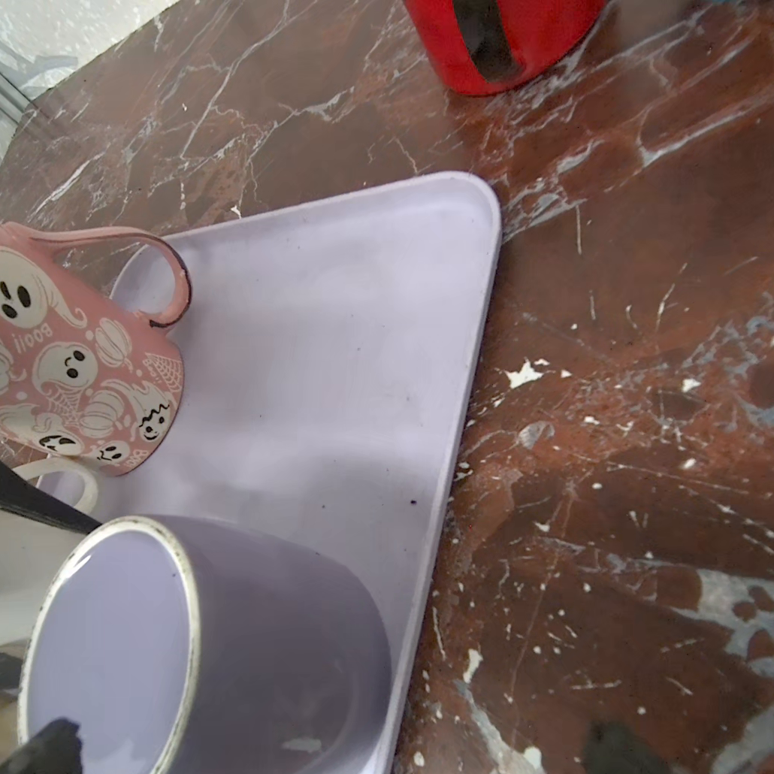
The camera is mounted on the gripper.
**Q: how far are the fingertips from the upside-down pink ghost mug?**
20.9 cm.

